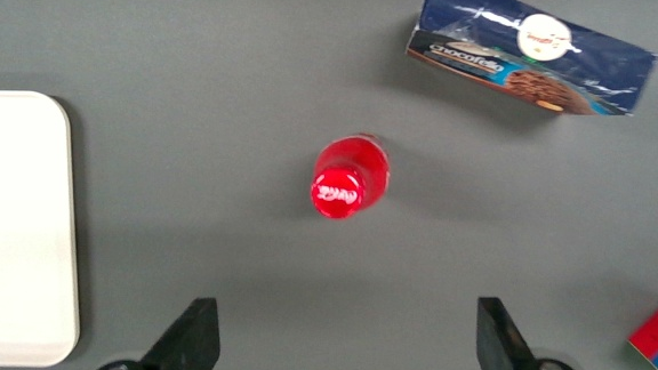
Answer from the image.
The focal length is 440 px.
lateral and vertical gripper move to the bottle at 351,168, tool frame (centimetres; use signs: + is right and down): -0.1, -3.5
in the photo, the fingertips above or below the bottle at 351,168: below
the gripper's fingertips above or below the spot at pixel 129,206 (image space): below
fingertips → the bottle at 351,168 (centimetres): 9.4
